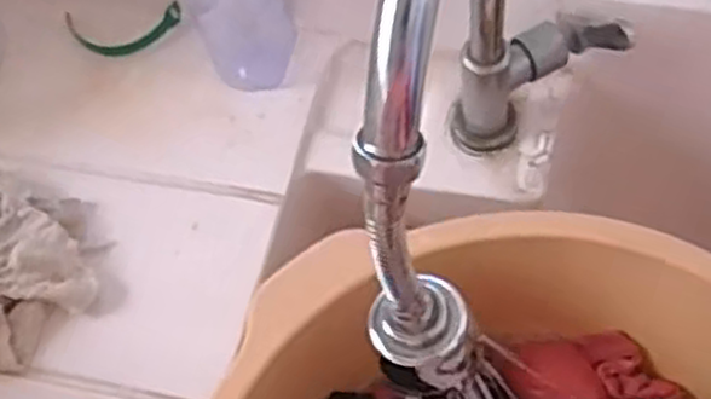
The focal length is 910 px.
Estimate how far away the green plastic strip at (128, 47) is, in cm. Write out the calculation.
Opposite edges: (67, 31), (183, 15)
Actual size ~ 7.7 cm
Size in the image = sqrt((183 - 67)**2 + (31 - 15)**2) = 117 px
Depth = focal length * actual size / size in the image = 910 * 7.7 / 117 = 59.9 cm
